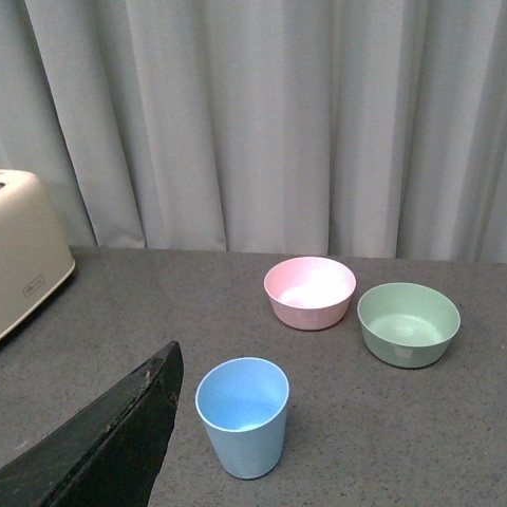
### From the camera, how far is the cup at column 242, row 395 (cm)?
39.4 centimeters.

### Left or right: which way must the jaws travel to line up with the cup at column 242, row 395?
Left.

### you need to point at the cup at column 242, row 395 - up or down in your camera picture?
Down.

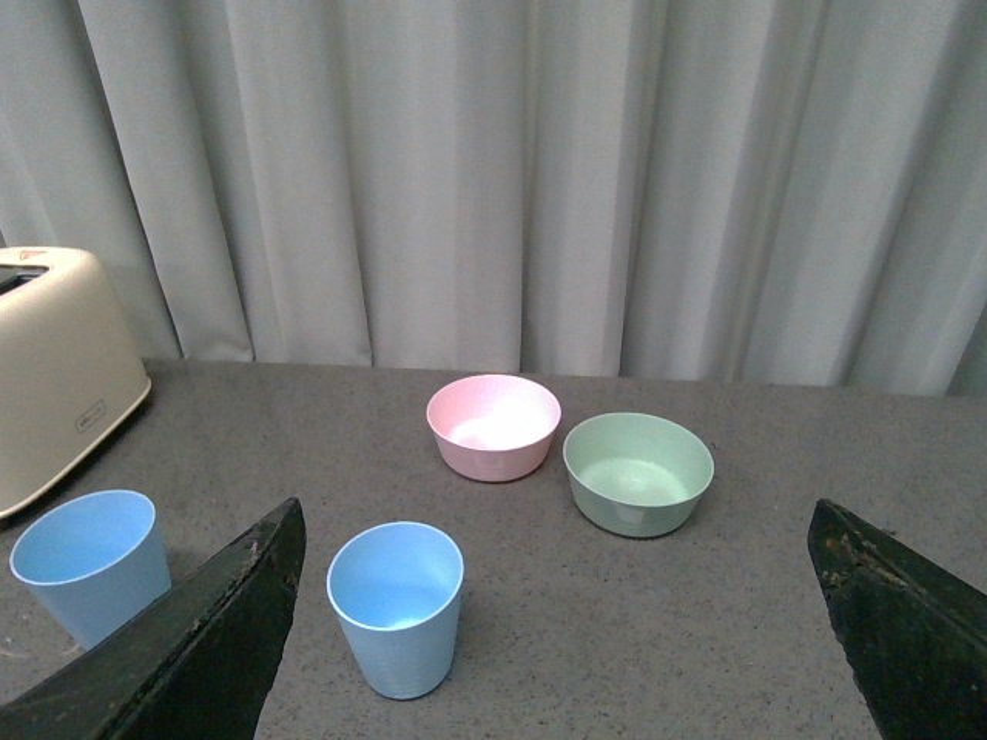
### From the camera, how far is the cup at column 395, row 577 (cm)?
39.1 centimeters.

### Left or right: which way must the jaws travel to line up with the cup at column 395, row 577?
Left.

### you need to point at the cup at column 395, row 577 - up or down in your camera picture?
Down.

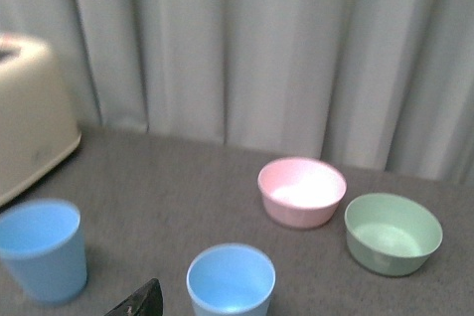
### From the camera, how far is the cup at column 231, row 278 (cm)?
39.2 centimeters.

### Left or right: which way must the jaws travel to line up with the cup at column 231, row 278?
Left.

